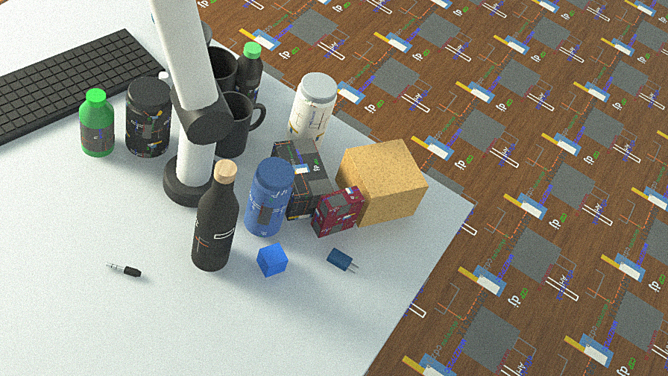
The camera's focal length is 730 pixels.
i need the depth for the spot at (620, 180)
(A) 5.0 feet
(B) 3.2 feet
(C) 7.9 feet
C
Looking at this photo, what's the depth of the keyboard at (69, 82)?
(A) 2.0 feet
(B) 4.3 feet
B
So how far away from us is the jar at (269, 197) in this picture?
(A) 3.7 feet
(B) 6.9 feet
A
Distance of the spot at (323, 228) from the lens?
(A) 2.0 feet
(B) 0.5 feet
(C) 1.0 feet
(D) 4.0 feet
D
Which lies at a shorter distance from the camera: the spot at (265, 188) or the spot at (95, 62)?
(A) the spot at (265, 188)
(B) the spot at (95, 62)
A
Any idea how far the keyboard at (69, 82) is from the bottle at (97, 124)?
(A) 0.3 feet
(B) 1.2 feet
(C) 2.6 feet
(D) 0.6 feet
D
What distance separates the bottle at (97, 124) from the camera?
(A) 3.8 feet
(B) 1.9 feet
A
